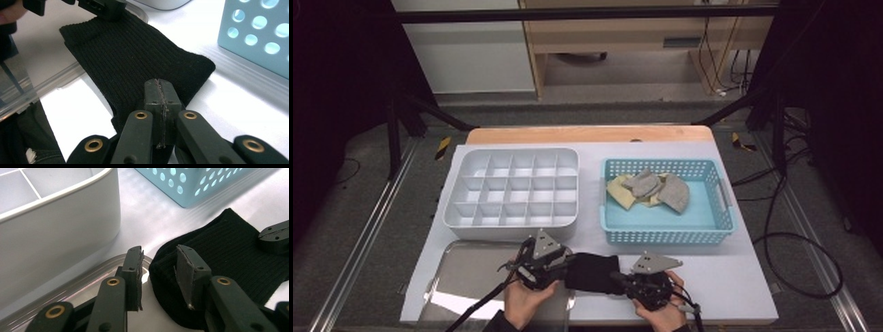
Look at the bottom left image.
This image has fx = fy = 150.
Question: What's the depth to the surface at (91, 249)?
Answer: 13.5cm

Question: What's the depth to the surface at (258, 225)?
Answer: 17.7cm

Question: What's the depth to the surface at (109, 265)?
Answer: 13.8cm

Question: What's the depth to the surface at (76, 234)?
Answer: 10.7cm

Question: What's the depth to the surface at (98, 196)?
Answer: 9.7cm

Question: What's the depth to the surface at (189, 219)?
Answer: 17.7cm

